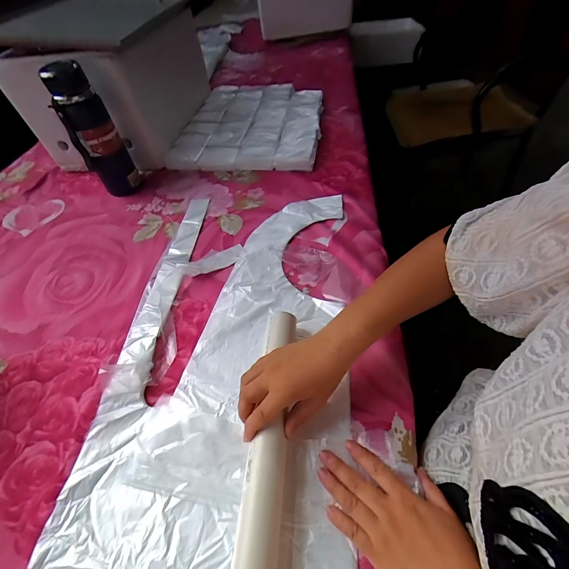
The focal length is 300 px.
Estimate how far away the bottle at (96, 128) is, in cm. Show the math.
Endpoints: (50, 63), (131, 194)
True size ≈ 30.1 cm
Size in the image = √((131 − 50)² + (194 − 63)²) = 154 px
Distance = focal length × true size ÷ size in the image = 300 × 30.1 ÷ 154 = 58.6 cm
